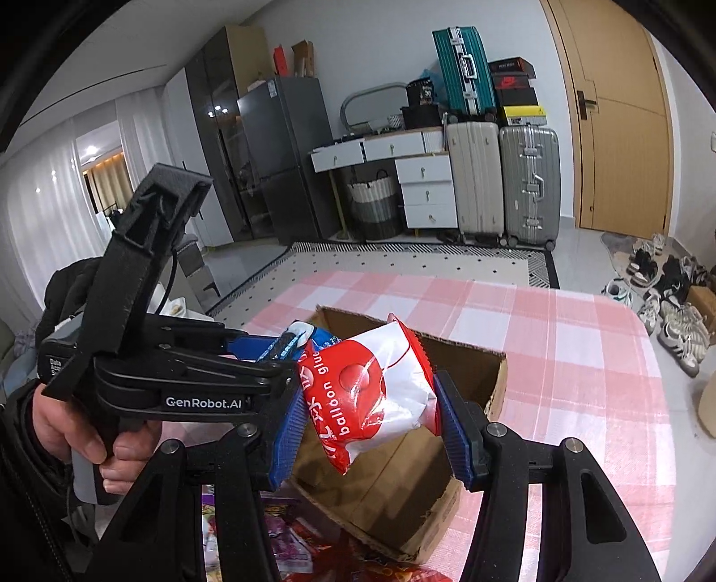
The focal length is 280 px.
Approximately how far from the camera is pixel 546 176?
4.088 ft

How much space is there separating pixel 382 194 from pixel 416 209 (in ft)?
0.968

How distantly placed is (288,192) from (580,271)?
7.672 feet

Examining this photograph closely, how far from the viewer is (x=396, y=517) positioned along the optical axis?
0.196m

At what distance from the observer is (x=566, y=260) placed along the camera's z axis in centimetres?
138.7

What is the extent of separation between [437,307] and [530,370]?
0.638ft

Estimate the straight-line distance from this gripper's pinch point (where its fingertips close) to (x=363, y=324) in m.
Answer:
0.154

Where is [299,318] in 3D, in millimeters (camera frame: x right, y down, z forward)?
(-136, 17, 515)

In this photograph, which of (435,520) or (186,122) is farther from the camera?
(186,122)

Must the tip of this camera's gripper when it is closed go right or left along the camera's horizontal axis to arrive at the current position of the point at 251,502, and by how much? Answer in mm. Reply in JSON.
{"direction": "left", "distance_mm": 28}

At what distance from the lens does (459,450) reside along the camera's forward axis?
75mm

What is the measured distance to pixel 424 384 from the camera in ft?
0.349

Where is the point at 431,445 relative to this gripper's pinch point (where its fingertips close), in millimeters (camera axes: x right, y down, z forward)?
(61, 102, 123)

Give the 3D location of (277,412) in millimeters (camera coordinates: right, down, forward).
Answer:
(-31, 34, 84)

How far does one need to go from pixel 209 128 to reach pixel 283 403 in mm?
3603

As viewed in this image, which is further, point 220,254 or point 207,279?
point 220,254

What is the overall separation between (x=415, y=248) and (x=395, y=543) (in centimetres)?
184.2

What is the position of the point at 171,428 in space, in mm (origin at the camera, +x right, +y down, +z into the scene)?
(-317, 190, 322)

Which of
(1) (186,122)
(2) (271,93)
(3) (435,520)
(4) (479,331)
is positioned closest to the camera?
(3) (435,520)

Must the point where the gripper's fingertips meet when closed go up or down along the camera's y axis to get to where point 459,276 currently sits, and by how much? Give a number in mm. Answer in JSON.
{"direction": "up", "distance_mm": 221}

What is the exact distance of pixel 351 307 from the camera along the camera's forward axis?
0.507m

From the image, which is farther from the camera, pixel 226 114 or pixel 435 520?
pixel 226 114

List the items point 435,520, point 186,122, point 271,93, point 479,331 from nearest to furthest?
point 435,520 → point 479,331 → point 271,93 → point 186,122

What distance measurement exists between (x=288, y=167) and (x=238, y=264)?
1.094 m

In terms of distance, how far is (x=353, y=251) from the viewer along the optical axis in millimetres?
2085

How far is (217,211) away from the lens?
116.77 inches

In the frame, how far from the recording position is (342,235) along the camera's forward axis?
2411mm
